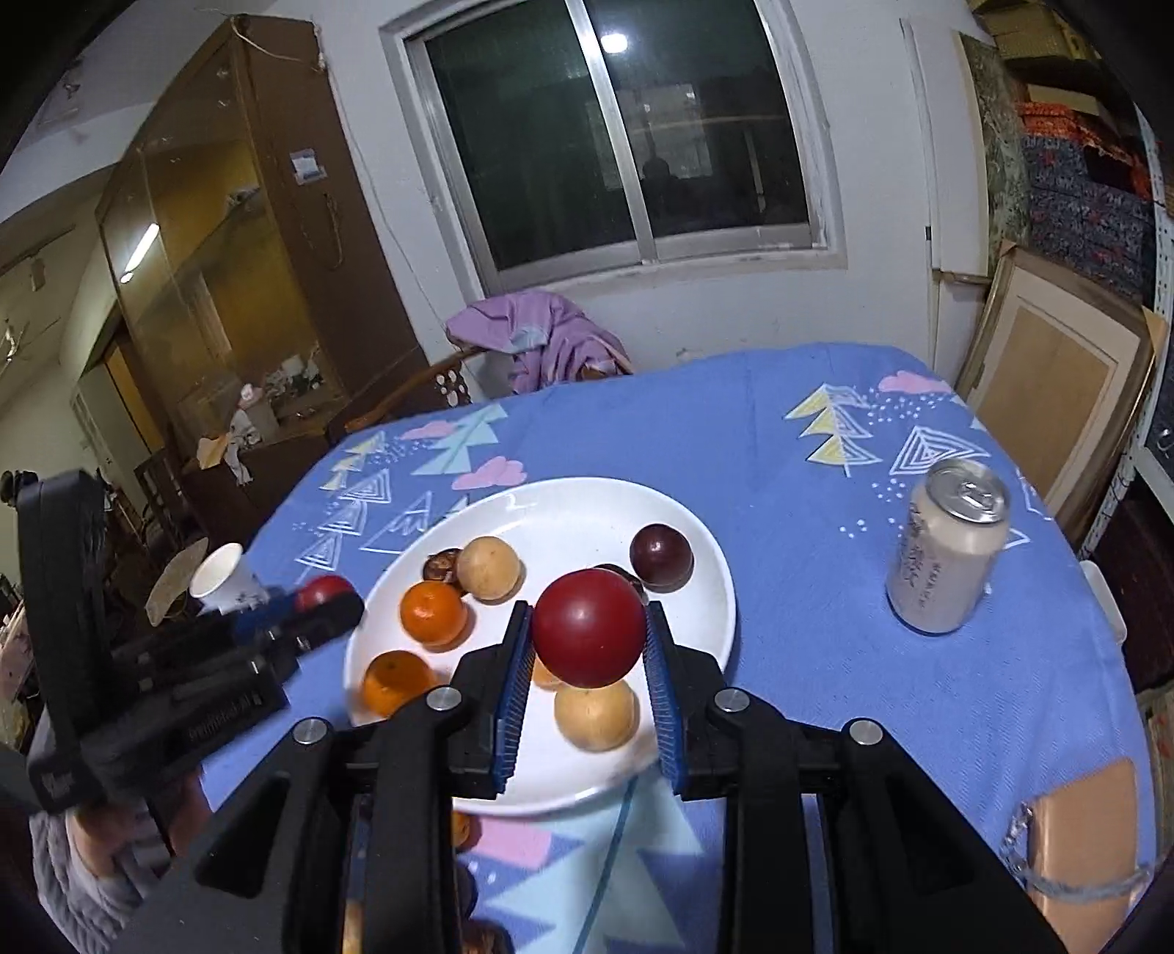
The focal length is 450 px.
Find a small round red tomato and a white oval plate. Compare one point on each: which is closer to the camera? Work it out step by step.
Small round red tomato: pixel (588, 617), depth ~ 10.9 cm
White oval plate: pixel (564, 525), depth ~ 35.2 cm
Compare the depths: 10.9 < 35.2
Closer: small round red tomato
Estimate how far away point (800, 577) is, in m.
0.273
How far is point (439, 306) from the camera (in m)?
1.335
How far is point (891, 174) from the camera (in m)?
0.783
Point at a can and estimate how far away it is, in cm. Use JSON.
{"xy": [952, 541], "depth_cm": 17.0}
